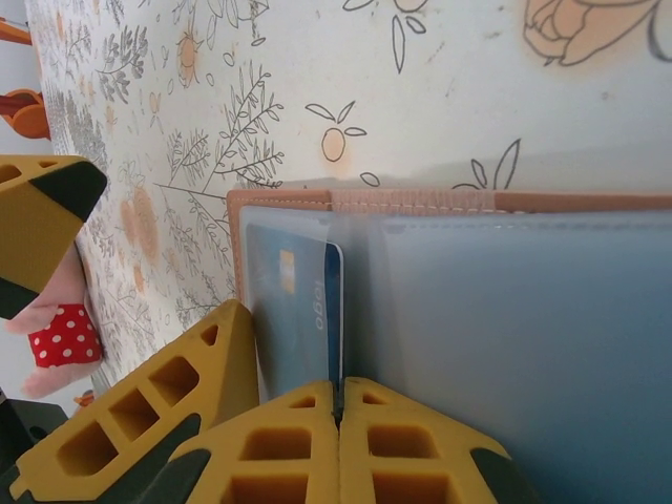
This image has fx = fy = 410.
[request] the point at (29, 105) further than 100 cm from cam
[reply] No.
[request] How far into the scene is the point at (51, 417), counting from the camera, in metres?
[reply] 0.151 m.
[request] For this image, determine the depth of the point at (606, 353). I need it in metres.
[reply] 0.058 m.
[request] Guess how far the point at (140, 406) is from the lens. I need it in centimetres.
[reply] 10.5 cm.
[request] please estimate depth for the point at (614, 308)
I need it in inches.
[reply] 2.2 in.
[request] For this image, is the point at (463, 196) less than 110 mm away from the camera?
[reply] Yes.
